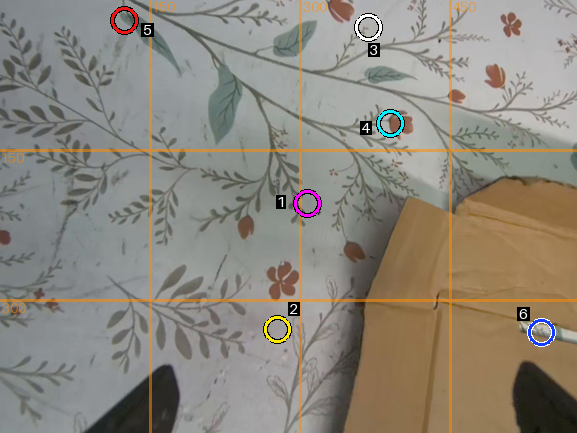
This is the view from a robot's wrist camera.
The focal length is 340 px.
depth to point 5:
19 centimetres
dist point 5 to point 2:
17 centimetres
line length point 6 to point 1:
15 centimetres
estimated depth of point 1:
18 centimetres
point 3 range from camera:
19 centimetres
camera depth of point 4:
19 centimetres
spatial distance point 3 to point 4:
6 centimetres
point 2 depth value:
17 centimetres
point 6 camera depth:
18 centimetres
